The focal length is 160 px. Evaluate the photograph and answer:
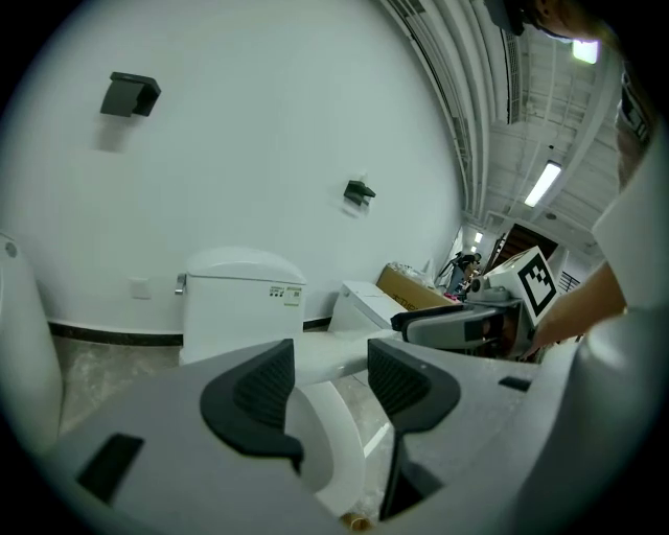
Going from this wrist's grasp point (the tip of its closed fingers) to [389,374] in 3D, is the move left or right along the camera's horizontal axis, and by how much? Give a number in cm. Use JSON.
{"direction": "right", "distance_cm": 2.0}

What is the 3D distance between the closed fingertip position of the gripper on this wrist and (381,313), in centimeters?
82.3

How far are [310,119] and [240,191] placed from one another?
1.526ft

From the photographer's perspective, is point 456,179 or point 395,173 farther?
point 456,179

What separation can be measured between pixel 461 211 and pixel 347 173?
4079 millimetres

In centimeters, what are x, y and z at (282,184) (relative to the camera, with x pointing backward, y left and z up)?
(-65.9, 22.6, 36.1)

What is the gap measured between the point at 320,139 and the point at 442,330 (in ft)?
2.87

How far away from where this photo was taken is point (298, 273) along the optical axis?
1.748 feet

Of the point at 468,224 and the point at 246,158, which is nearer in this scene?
the point at 246,158

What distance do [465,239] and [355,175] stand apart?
5511mm

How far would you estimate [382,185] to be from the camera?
1.07 metres

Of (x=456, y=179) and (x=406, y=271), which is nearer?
(x=406, y=271)

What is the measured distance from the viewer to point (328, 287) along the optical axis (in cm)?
118.4

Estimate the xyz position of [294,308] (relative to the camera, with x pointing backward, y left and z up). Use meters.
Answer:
(-0.542, 0.136, -0.162)

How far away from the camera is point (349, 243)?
1118 mm

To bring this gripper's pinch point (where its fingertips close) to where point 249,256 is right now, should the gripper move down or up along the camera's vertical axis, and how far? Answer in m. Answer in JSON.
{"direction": "up", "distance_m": 0.074}

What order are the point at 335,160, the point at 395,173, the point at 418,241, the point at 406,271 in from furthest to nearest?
1. the point at 418,241
2. the point at 406,271
3. the point at 395,173
4. the point at 335,160

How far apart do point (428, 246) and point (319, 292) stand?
2101 mm

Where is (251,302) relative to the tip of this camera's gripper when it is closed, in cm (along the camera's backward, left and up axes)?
(-33.8, 25.7, -6.7)

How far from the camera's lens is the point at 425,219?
6.128ft

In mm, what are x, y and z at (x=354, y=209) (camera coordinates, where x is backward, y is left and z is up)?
(-1005, -148, 357)

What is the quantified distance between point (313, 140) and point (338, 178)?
24.6cm

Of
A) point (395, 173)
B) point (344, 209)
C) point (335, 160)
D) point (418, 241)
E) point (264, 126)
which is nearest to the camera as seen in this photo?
point (264, 126)

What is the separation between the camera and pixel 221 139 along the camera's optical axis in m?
0.42

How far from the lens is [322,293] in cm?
116.6

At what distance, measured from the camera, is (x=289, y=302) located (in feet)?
1.73

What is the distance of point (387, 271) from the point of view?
1590mm
